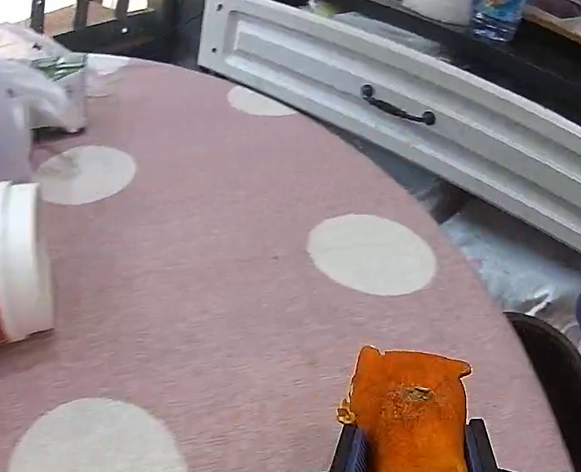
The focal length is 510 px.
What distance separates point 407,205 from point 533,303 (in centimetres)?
43.9

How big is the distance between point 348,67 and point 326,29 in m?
0.063

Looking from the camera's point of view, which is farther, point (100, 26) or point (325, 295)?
point (100, 26)

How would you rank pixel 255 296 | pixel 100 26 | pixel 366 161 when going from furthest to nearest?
pixel 100 26, pixel 366 161, pixel 255 296

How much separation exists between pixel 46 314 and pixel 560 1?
82.2 cm

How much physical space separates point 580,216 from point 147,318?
534 millimetres

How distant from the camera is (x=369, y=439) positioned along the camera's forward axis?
111 millimetres

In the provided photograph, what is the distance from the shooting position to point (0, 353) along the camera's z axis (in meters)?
0.198

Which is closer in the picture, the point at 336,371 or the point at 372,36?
the point at 336,371

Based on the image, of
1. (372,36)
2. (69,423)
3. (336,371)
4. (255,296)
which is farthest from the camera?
(372,36)

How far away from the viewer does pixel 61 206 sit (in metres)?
0.280

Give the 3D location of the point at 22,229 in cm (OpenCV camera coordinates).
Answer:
(-10.2, -0.6, 17.4)

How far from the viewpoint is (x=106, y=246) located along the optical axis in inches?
10.19

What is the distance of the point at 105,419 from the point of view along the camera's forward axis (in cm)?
18.2

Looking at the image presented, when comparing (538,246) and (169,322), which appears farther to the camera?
(538,246)

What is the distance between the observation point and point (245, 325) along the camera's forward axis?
228 millimetres

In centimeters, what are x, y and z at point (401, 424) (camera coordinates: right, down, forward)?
(2.4, 4.3, 10.9)

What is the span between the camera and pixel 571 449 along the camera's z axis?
438 mm

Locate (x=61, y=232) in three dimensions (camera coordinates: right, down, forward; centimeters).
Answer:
(-12.8, -0.6, 26.3)

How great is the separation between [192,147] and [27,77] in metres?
0.127

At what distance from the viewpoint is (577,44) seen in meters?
0.666

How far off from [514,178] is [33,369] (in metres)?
0.572

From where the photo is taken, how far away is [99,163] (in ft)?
1.048
